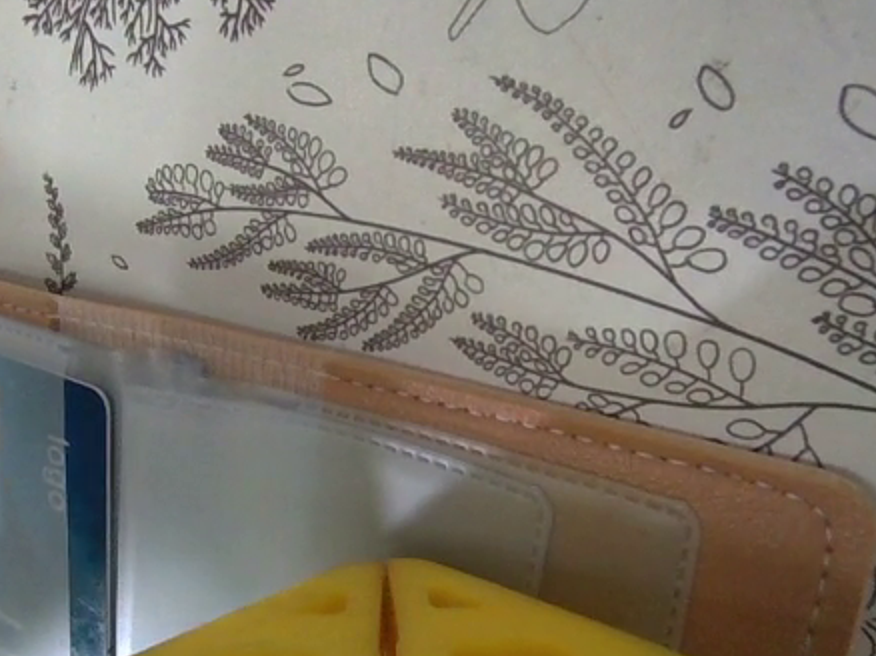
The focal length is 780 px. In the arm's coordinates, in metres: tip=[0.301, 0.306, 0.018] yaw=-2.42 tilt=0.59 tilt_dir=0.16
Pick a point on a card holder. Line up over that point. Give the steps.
Card holder: at (335, 373)
Spot straight below the gripper: (404, 583)
Gap right in the image ≈ -0.009 m
Gap up in the image ≈ 0.026 m
Image right, in the arm's axes = (cos(yaw), sin(yaw)) = (cos(-2.42), sin(-2.42)) = (-0.751, -0.661)
Image up, in the arm's axes = (-sin(yaw), cos(yaw)) = (0.661, -0.751)
Move = gap right × image right + gap up × image up = -0.009 × (-0.751, -0.661) + 0.026 × (0.661, -0.751) = (0.024, -0.014) m
New position = tip + move = (0.301, 0.306) + (0.024, -0.014) = (0.325, 0.292) m
Length of the move = √(0.024² + (-0.014)²) = 0.028 m
Lined up already (within 0.02 m)? 0.028 ≥ 0.02, so no
